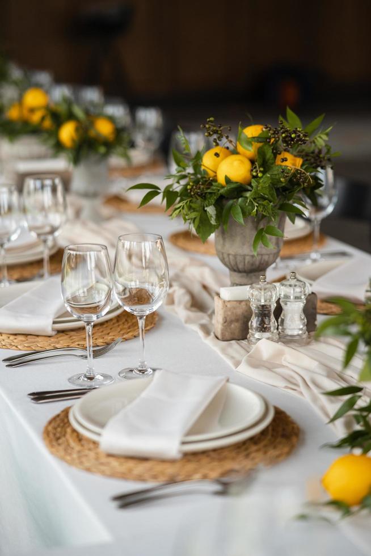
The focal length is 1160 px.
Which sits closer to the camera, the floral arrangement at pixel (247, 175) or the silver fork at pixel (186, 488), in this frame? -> The silver fork
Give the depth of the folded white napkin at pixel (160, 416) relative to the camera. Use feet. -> About 5.5 feet
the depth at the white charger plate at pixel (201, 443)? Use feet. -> About 5.3 feet
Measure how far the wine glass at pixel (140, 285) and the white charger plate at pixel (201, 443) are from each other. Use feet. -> About 1.2 feet
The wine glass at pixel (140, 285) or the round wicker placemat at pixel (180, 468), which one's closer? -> The round wicker placemat
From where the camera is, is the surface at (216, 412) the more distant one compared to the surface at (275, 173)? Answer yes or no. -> No
